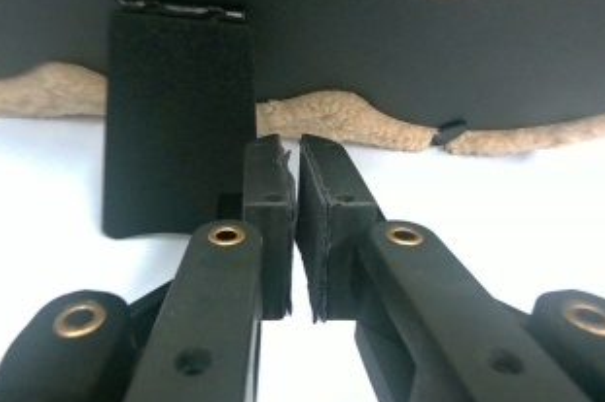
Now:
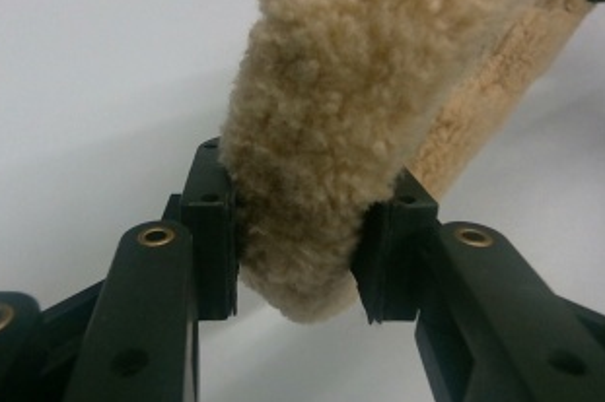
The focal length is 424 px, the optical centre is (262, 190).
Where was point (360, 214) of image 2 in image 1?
moved
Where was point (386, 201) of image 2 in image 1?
on the gripper
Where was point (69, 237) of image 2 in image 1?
out of view
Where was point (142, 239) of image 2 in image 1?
on the gripper
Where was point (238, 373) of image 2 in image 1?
out of view
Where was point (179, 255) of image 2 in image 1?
on the gripper
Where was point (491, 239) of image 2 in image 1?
on the gripper
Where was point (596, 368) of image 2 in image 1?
on the gripper
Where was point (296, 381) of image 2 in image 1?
out of view
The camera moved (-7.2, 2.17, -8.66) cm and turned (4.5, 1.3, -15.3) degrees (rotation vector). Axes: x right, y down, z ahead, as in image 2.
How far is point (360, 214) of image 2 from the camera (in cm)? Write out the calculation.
Match in image 1: it moved, so can't triangulate
Depth by eye ≈ 9.2 cm
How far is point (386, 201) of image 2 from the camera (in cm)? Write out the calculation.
Match in image 1: it moves with the camera, so can't triangulate
Depth by eye ≈ 8.9 cm
